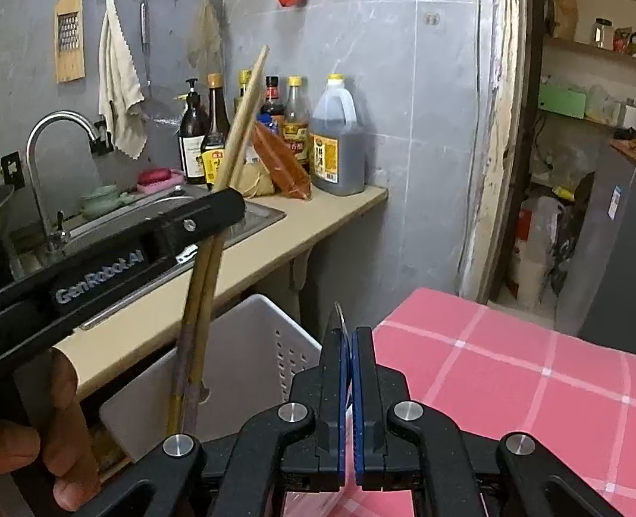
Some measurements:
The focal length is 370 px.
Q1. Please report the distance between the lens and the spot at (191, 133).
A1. The range from the camera to the spot at (191, 133) is 79.5 centimeters.

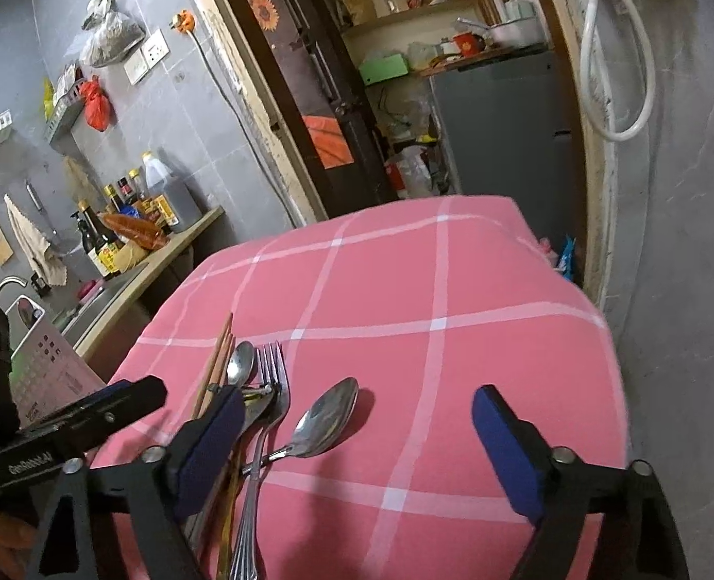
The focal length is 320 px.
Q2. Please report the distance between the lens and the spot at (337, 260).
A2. The range from the camera to the spot at (337, 260) is 27.3 centimeters.

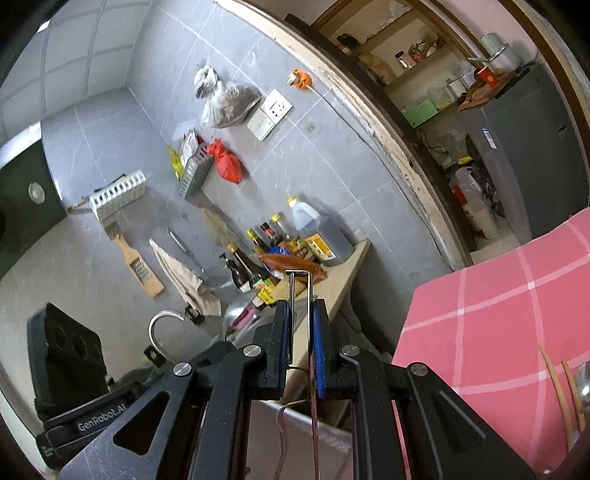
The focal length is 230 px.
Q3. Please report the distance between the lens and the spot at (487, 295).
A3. The range from the camera to the spot at (487, 295) is 20.1 centimeters.

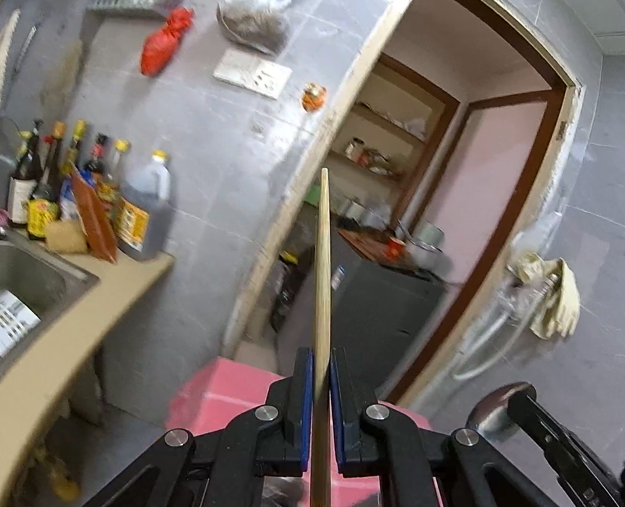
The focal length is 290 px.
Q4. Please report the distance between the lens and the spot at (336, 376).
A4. The range from the camera to the spot at (336, 376) is 9.5 centimeters.

